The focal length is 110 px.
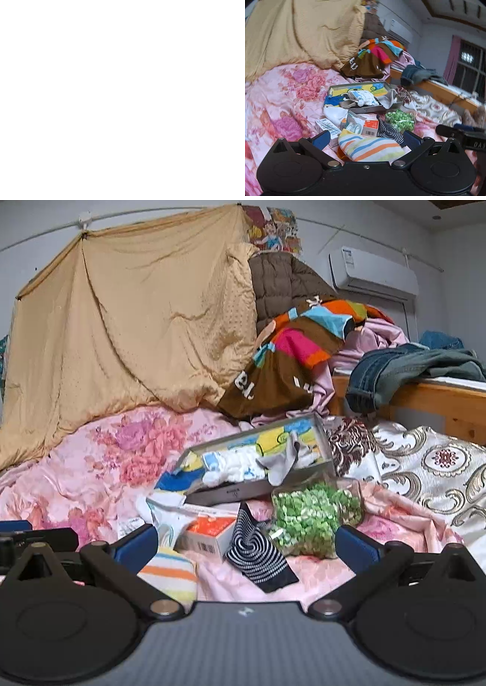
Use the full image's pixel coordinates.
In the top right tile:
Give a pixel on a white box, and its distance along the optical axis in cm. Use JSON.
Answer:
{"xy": [328, 126], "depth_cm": 35.4}

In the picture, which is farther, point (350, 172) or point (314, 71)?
point (314, 71)

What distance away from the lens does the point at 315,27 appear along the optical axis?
80.7 centimetres

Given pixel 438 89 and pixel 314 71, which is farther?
pixel 314 71

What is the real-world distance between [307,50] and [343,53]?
301mm

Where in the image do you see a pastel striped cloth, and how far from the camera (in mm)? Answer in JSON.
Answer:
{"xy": [370, 148], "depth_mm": 218}

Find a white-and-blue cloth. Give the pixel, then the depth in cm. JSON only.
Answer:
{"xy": [364, 98], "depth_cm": 48.3}

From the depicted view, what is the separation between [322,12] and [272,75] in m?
0.83

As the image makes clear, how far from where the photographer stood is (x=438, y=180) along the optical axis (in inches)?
1.52

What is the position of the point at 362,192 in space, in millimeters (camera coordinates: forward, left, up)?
(39, 2, -40)

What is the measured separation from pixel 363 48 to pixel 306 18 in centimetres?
65.4

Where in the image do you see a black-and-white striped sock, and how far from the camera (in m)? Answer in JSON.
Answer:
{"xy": [389, 131], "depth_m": 0.385}

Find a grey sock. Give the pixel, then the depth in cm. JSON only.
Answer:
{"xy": [388, 100], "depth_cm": 50.6}

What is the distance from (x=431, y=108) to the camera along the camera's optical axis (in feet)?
1.70

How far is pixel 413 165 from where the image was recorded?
0.181 feet

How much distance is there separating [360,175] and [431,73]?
2.467 ft

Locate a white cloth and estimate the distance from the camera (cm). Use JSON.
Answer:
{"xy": [335, 113], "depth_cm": 42.5}

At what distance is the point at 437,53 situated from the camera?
2.33 metres

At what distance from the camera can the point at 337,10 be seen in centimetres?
88.1

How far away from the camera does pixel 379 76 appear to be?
75.6 cm

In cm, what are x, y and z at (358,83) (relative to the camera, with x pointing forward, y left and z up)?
(68.9, 5.3, 12.8)

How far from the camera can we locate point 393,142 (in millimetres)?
249

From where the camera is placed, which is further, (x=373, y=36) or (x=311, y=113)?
(x=373, y=36)
